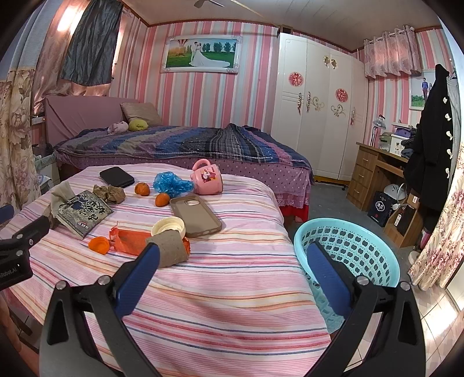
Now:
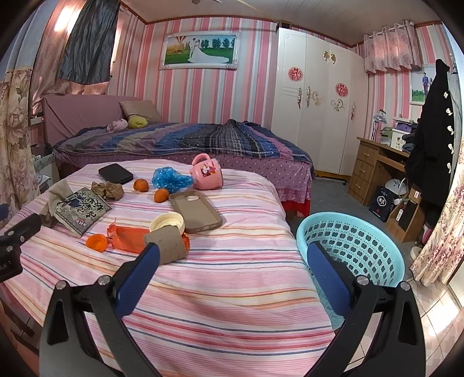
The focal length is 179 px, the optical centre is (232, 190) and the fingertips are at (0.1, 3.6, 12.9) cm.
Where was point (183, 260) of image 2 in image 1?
[184, 263]
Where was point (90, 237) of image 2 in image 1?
[92, 240]
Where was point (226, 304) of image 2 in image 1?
[225, 305]
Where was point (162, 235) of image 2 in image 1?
[164, 239]
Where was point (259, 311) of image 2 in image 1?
[257, 313]
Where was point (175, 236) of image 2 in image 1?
[177, 240]
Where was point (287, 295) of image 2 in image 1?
[284, 297]
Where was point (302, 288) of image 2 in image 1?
[298, 291]
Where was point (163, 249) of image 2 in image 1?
[165, 252]
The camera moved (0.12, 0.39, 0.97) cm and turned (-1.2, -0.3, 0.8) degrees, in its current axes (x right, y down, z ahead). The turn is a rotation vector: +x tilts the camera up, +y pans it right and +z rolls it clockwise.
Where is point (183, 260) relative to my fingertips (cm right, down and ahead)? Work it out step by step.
Match in image 1: (184, 263)
Lens distortion: small
With the camera's turn undone = (184, 263) rotated by (1.2, 0.3, -0.8) degrees = (186, 259)
Shift in x = 186 − 183 = 3 px, too small to triangulate
Depth by eye ≈ 23.8 cm
Right of the camera ≈ -7.1 cm
Down from the camera ≈ 10.1 cm
Offset = (right, down, depth) − fingertips = (-7.1, 10.1, 23.8) − (0.1, 3.6, 12.9) = (-7.2, 6.5, 10.9) cm
If I closed now, would that point be between the fingertips? no
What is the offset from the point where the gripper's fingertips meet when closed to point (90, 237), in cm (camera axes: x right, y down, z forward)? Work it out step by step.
Match in image 1: (92, 240)
Lens distortion: too large to triangulate
Depth by eye ≈ 22.5 cm
Right of the camera ≈ -24.3 cm
Down from the camera ≈ 8.1 cm
Offset = (right, down, depth) − fingertips = (-24.3, 8.1, 22.5) − (0.1, 3.6, 12.9) = (-24.4, 4.5, 9.6) cm
If I closed now, would that point be between the fingertips? no
